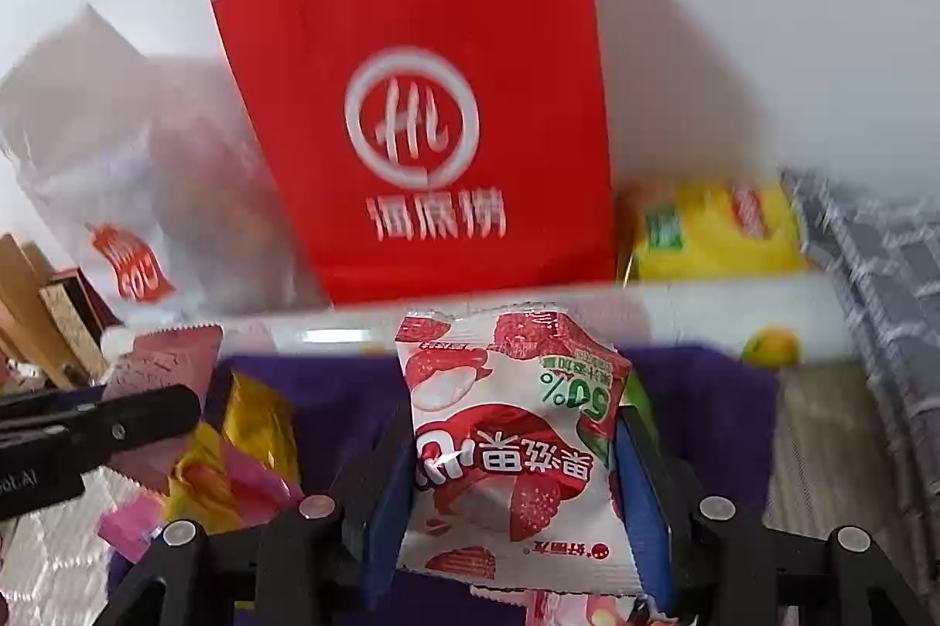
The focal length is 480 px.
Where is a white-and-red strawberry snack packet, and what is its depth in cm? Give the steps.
Pixel: (514, 396)
Edges: (417, 452), (613, 450)
Span in pixels = sqrt((613 - 417)^2 + (452 - 450)^2) = 196 px
Real span ≈ 4.5 cm
Distance = focal length * real span / span in pixels = 480 * 4.5 / 196 = 11.0 cm
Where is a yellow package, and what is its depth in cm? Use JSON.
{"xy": [694, 229], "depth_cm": 32.0}
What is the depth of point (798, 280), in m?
0.269
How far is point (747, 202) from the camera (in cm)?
33.5
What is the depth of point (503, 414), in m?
0.102
